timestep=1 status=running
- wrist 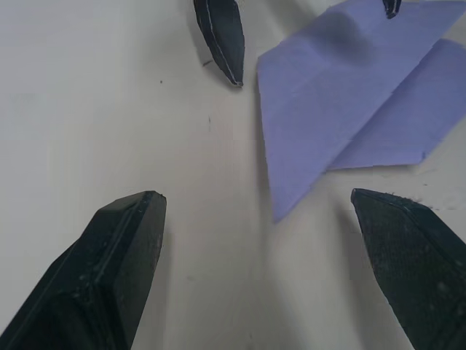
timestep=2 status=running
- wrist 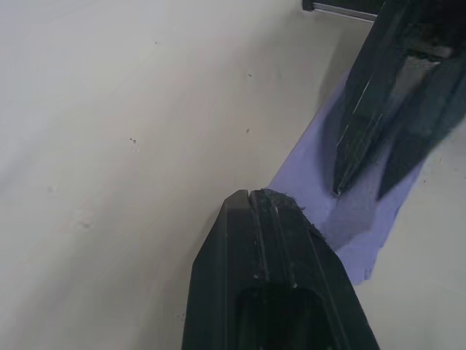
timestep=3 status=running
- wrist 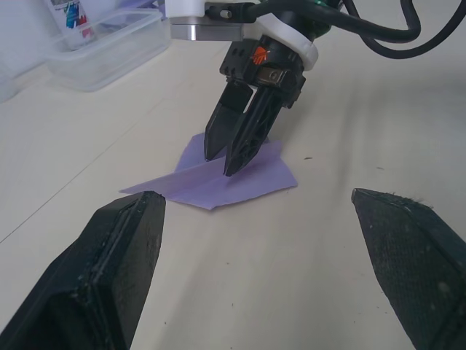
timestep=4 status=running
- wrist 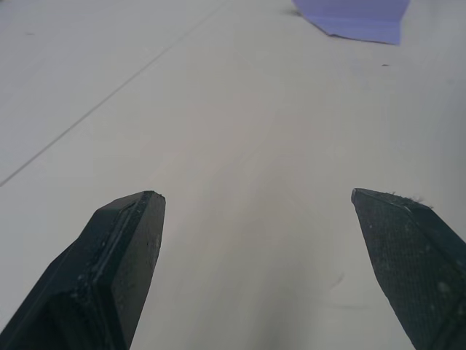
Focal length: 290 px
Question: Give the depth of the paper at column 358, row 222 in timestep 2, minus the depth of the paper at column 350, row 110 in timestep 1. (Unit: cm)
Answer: -3.0 centimeters

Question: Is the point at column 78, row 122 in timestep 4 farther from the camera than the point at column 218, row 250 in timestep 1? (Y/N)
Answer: Y

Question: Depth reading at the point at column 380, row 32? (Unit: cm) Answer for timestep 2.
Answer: 8.3 centimeters

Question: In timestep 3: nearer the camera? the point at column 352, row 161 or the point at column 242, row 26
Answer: The point at column 242, row 26

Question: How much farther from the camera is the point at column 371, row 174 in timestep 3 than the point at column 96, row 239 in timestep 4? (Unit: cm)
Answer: 18.1 centimeters

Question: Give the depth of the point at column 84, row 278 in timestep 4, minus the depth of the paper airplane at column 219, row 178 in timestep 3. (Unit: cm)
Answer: -20.3 centimeters

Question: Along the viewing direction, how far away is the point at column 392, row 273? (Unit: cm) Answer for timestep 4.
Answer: 7.7 centimeters

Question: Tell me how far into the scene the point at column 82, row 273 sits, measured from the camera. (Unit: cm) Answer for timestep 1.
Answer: 5.7 centimeters

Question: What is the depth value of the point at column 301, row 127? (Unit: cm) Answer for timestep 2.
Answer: 11.1 centimeters

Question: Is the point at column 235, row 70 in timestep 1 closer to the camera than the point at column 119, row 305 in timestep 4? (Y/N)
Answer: N

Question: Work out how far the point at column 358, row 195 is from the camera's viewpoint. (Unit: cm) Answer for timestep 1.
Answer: 9.6 centimeters

